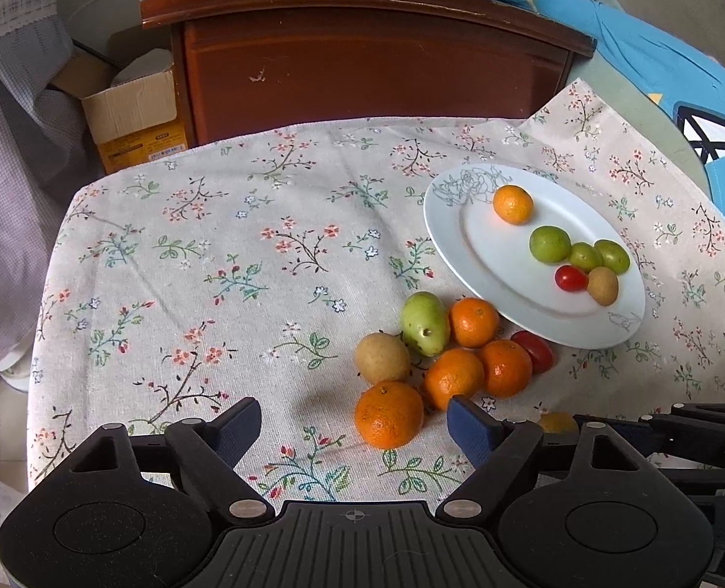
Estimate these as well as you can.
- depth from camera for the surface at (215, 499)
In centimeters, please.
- 6.0 cm.
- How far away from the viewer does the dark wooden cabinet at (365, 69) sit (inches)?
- I'd say 11.9 in.
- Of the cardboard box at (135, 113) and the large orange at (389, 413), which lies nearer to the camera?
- The large orange is the nearer one.
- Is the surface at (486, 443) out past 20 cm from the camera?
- No
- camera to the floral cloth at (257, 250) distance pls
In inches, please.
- Roughly 9.4 in.
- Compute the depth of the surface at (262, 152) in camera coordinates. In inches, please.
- The camera is 12.1 in from the surface at (262, 152).
